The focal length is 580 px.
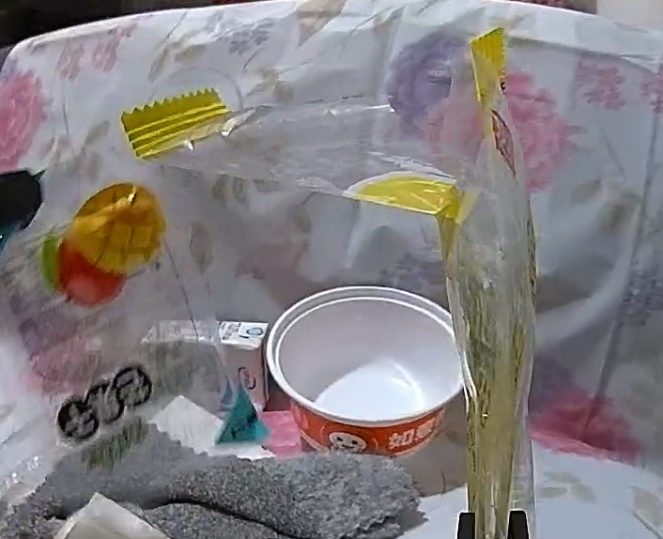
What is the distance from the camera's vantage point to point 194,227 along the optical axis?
19.32 inches

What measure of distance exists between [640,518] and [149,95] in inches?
20.59

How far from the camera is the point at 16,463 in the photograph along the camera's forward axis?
392 mm

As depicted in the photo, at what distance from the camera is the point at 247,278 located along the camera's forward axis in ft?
1.623

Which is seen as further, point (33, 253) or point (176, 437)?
point (33, 253)

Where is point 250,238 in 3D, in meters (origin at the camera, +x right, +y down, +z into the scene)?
(-0.068, -0.027, 0.483)

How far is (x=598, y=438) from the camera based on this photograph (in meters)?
0.432

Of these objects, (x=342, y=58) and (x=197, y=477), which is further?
(x=342, y=58)

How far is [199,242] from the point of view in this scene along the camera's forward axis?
494 mm

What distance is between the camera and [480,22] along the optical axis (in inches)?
17.49

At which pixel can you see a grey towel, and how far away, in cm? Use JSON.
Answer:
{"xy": [259, 491], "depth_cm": 31.2}

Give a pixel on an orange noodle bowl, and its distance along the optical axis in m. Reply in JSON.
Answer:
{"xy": [369, 370], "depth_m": 0.480}

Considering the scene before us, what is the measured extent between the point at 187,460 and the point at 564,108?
0.367 metres

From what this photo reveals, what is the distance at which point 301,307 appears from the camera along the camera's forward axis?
17.73 inches

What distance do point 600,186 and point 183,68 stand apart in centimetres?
36.4

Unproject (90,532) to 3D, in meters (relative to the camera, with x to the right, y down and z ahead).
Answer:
(-0.118, 0.110, 0.231)

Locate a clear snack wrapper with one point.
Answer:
[108, 256]

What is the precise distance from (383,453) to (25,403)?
361 millimetres

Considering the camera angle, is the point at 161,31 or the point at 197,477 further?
the point at 161,31

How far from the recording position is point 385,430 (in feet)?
1.194

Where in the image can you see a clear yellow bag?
(494,314)
